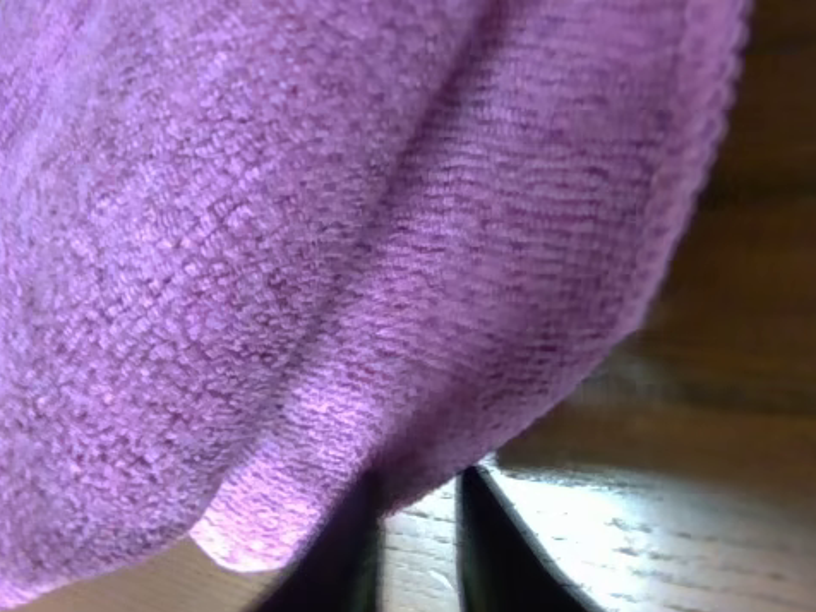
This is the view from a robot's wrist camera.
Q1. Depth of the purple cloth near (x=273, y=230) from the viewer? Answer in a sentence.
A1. Seen from the camera, the purple cloth lies at a depth of 3.3 inches.

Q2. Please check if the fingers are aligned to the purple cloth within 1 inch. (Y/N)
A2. N

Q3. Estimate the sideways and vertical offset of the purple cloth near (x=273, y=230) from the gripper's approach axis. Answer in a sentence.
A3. Aligning the claw with the purple cloth near (x=273, y=230) in gripper coordinates takes 0.8 inches left and 1.8 inches up.

